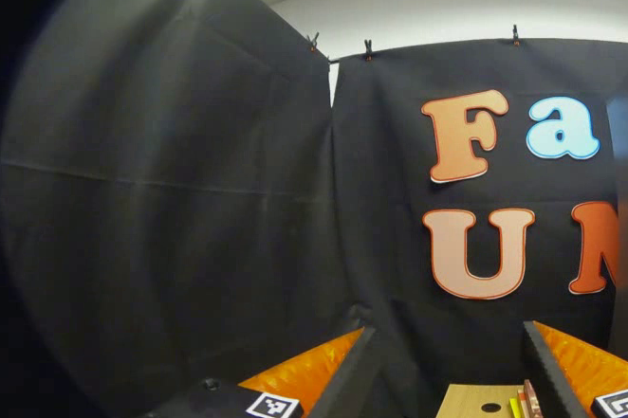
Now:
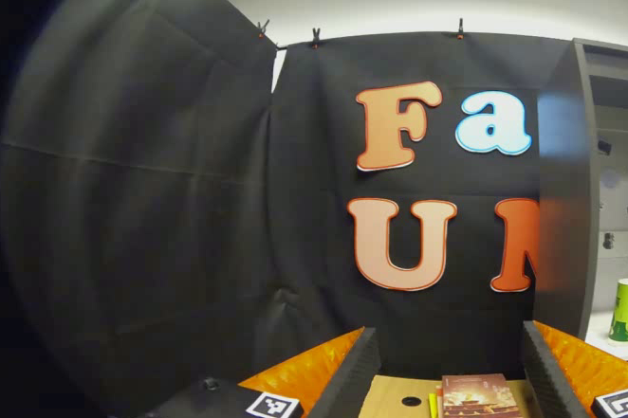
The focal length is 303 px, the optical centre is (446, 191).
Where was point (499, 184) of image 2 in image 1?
[575, 189]
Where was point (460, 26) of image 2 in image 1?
[514, 32]
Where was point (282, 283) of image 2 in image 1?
[356, 300]
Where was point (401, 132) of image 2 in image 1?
[472, 141]
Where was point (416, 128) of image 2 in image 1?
[487, 137]
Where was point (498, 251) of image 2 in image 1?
[576, 255]
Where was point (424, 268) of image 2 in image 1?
[503, 276]
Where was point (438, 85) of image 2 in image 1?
[503, 93]
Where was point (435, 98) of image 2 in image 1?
[502, 106]
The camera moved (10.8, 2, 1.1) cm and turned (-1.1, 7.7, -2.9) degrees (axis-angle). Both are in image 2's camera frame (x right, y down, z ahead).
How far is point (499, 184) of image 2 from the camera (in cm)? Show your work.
Same point in image 1: (575, 189)
Lens distortion: too large to triangulate
Estimated depth ≈ 88.6 cm
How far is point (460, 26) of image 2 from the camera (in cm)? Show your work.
Same point in image 1: (514, 32)
Lens distortion: too large to triangulate
Estimated depth ≈ 108.5 cm
